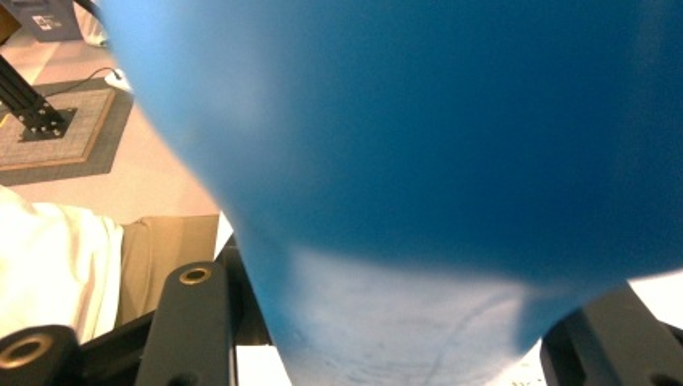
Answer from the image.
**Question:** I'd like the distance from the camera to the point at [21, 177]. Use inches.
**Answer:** 47

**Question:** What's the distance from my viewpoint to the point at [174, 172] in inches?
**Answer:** 47

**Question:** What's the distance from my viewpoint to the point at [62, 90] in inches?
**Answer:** 57

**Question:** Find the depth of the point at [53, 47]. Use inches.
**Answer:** 65

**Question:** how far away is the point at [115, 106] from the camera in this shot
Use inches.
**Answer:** 55

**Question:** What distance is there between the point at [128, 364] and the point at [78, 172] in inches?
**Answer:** 56

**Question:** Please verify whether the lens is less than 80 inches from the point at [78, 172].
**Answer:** yes

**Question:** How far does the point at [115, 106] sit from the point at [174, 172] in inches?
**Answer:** 19

